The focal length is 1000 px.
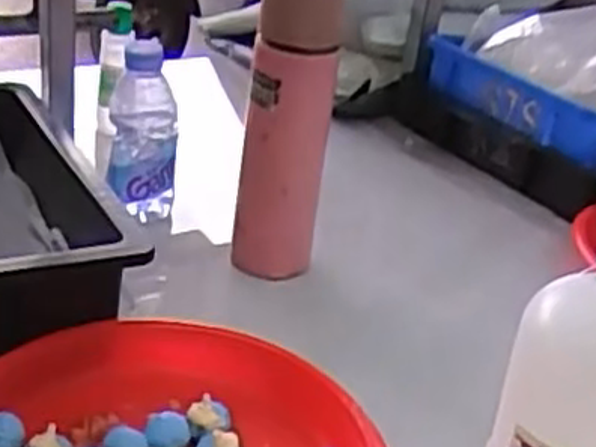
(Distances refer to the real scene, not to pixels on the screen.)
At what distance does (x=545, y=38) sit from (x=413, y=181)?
0.213 metres

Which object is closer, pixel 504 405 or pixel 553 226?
pixel 504 405

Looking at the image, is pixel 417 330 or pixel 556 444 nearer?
pixel 556 444

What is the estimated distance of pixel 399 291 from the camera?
833mm

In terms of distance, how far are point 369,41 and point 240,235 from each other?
418 millimetres

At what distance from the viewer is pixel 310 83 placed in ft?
2.436

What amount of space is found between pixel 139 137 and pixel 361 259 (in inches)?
8.58

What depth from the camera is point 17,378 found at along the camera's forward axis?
62.4 cm

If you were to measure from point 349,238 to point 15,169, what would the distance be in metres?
0.304

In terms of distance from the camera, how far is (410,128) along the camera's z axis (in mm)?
1074

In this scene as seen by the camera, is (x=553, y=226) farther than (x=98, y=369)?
Yes

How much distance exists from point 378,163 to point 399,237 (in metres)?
0.168

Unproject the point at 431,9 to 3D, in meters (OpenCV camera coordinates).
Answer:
(0.142, -0.228, 1.084)

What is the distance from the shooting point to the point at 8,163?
2.825ft

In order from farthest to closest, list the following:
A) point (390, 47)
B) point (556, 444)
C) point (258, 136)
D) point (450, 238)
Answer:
point (390, 47) → point (450, 238) → point (258, 136) → point (556, 444)

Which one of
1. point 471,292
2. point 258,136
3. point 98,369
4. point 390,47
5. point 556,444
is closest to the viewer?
point 556,444

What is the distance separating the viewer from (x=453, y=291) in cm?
83.3

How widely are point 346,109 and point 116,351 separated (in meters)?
0.526

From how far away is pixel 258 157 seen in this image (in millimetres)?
760

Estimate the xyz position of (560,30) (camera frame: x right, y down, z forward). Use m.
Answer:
(0.282, -0.206, 1.088)

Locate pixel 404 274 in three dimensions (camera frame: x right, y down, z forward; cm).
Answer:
(9.1, 4.4, 85.9)

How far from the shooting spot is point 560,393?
0.496 metres

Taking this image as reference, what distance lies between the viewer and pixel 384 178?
1046 mm
